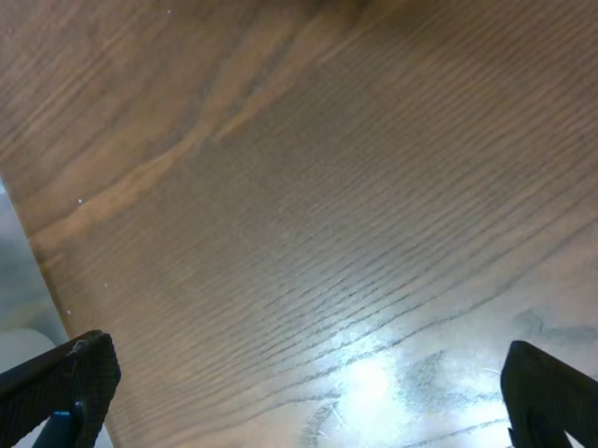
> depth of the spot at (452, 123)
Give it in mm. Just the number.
216
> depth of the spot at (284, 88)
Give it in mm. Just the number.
231
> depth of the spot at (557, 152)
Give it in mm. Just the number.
208
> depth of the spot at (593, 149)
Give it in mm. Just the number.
204
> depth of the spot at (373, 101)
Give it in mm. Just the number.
222
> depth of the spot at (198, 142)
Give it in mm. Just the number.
248
